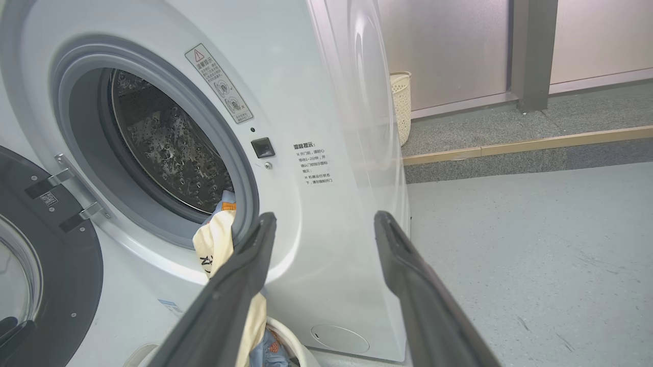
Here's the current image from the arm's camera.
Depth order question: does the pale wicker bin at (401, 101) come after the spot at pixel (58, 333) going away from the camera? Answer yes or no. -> Yes.
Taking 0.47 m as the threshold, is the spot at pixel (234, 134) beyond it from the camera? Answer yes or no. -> No.
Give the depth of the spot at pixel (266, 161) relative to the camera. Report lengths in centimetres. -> 29.3 cm.
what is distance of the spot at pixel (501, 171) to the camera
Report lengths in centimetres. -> 85.7 cm.
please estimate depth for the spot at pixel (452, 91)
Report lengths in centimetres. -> 106.1 cm.
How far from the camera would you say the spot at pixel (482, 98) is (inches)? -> 40.8 in.
